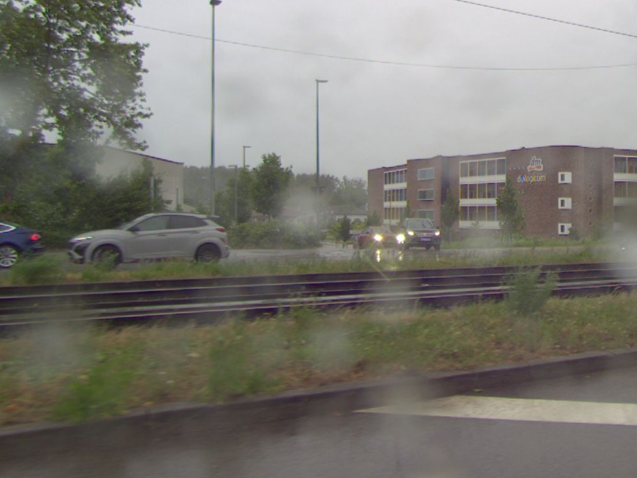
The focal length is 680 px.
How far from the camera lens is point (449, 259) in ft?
52.3

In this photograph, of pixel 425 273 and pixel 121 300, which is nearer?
pixel 121 300

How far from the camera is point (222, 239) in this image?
20526 millimetres

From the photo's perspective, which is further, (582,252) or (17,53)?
(17,53)

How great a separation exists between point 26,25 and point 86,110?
3.30 metres

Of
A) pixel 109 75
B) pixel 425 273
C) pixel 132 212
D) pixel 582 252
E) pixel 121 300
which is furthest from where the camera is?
pixel 132 212

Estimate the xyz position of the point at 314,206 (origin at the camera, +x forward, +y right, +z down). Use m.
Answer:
(37.51, -0.12, -1.68)

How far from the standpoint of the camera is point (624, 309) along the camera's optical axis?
7595 millimetres

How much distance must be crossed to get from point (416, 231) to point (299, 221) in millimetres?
5762

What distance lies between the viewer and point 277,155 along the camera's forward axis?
44060 millimetres

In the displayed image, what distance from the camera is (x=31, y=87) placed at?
2615 centimetres

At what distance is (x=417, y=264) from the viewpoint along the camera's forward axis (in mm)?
15059

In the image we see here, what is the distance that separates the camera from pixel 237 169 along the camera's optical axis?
52577 mm

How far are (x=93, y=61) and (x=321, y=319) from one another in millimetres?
21997

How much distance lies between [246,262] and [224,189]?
4728 centimetres

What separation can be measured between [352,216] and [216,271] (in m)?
61.6

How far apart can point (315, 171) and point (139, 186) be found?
392 inches

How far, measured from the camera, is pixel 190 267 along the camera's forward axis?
14429 mm

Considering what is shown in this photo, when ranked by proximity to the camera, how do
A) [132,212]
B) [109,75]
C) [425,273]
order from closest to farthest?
1. [425,273]
2. [109,75]
3. [132,212]

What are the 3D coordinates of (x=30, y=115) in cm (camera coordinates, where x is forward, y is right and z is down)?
(2666, -1012, -431)

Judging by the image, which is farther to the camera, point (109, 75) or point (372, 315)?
point (109, 75)

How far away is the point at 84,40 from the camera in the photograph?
27281 millimetres

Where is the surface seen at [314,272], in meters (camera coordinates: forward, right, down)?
(14.08, -0.04, 0.65)
